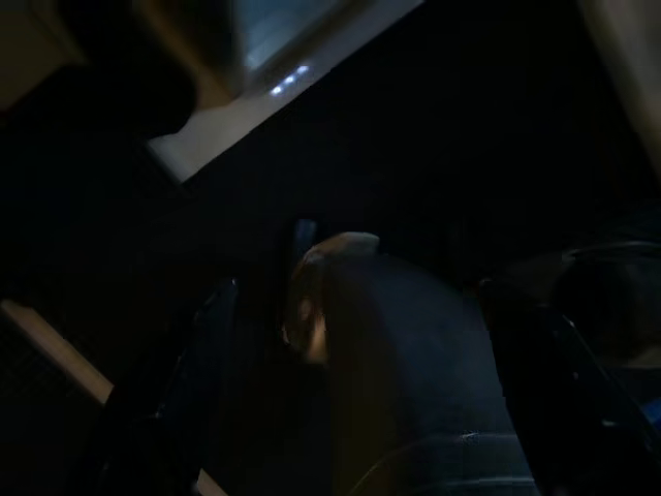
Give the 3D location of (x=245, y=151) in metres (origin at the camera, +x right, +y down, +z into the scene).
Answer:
(-0.128, -0.137, 0.604)

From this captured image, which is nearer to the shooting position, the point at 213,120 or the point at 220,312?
the point at 220,312

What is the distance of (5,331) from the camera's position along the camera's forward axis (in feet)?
1.873

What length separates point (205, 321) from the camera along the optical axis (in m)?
0.089

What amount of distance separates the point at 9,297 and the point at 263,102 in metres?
0.442

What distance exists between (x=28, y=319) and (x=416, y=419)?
0.642 m

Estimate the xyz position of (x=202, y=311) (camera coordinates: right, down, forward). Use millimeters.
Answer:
(-29, 14, 91)

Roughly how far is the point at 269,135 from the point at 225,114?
0.219 ft

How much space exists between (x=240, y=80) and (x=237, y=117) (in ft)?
0.254

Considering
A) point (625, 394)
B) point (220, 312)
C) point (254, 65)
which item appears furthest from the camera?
point (254, 65)

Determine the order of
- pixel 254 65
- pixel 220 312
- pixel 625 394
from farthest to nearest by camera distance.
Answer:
pixel 254 65
pixel 220 312
pixel 625 394

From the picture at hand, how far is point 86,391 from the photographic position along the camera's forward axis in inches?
23.77

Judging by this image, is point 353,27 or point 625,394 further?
point 353,27

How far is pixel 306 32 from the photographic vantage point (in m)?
0.550

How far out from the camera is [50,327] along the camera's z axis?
582mm

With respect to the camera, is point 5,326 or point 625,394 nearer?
point 625,394

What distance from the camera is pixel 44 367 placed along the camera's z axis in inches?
23.16

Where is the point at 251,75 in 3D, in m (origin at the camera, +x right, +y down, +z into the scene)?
(-0.106, -0.220, 0.536)

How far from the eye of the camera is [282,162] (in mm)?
615

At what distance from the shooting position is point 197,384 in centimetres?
8.3

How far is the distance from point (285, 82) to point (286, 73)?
11 mm

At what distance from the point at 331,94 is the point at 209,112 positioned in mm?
177

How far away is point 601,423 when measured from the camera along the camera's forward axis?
65mm
